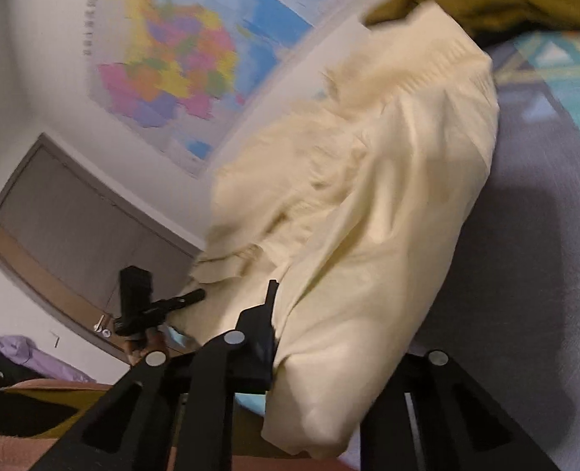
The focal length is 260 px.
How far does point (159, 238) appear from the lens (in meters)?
1.418

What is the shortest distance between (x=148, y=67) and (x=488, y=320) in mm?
791

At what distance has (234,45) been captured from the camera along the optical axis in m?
0.404

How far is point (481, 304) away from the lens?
0.117 m

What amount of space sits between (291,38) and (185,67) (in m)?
0.288

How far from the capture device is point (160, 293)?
52.73 inches

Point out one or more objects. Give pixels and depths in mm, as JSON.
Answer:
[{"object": "map", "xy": [191, 51], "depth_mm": 437}, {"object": "door", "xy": [83, 227], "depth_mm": 1131}]

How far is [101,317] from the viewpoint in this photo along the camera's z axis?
1089 mm

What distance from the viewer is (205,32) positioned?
388mm

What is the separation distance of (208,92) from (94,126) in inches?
28.82

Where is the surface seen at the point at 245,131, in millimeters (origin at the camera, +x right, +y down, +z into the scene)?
(-115, -265, 616)

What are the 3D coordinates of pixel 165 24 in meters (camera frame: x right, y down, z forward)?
(-0.280, -0.461, 0.375)

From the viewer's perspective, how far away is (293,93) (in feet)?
1.518

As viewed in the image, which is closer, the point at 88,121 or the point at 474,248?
the point at 474,248

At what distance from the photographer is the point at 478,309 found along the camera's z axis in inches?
4.60

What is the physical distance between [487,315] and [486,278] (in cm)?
2.5

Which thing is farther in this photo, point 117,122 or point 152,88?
point 117,122

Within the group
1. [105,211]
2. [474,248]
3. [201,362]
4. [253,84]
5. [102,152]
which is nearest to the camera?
[201,362]
